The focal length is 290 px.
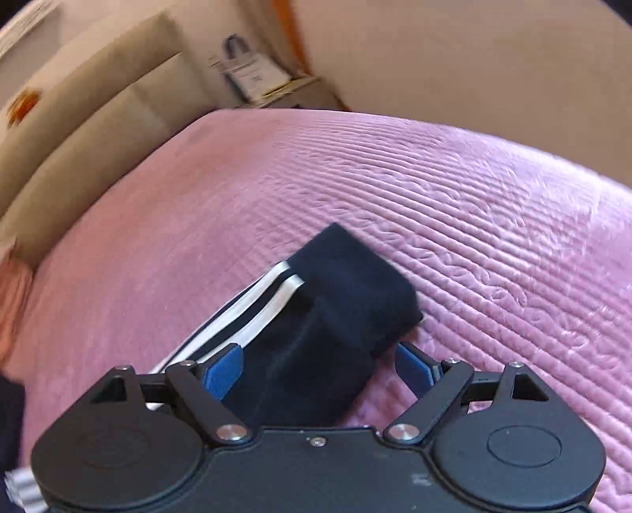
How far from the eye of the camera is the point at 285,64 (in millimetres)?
1312

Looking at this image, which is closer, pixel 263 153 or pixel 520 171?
pixel 520 171

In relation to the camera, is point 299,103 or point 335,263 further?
point 299,103

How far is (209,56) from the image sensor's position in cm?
120.4

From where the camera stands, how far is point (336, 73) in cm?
119.1

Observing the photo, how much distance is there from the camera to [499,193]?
222mm

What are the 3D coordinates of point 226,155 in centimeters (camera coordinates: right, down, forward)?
(-19.2, -25.1, 55.6)

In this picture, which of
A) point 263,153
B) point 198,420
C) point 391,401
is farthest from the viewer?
point 263,153

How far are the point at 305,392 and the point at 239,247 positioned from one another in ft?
0.653

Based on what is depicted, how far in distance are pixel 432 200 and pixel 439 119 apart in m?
0.948

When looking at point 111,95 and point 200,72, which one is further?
point 200,72

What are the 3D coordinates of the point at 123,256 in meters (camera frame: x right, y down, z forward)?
(-0.353, -0.036, 0.449)

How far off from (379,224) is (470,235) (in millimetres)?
81

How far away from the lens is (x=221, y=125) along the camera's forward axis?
801 mm

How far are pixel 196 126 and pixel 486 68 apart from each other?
108.8 cm

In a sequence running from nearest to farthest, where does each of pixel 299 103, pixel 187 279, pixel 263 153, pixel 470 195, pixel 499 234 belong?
pixel 499 234, pixel 470 195, pixel 187 279, pixel 263 153, pixel 299 103

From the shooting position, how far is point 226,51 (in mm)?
1237

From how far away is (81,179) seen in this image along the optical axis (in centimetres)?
94.3

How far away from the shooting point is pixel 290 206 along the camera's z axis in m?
0.325

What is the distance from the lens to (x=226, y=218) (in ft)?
1.200

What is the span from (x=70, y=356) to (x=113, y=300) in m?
0.125

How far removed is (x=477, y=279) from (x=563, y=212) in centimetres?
11.3

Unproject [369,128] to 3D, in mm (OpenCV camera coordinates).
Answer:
(74, -218, 391)
